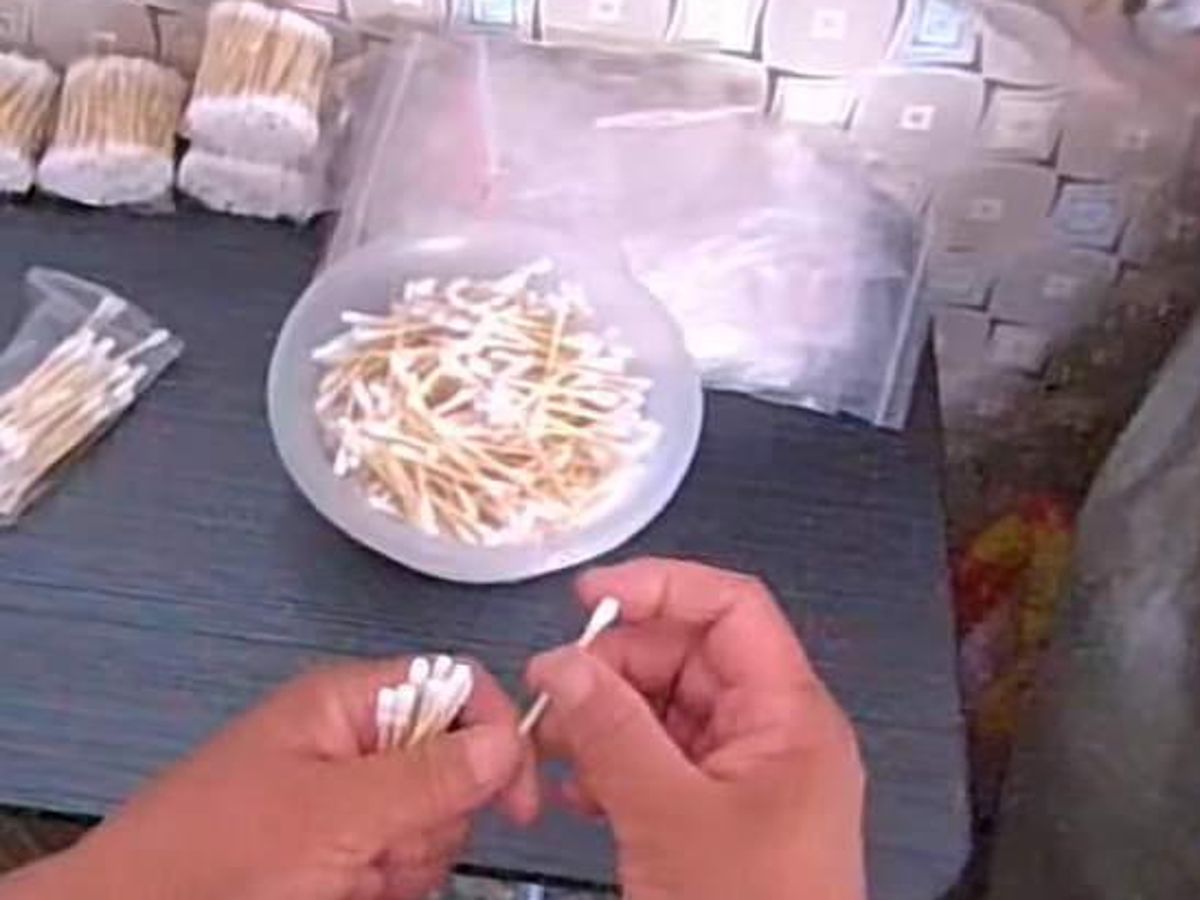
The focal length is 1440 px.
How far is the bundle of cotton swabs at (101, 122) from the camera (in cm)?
69.7
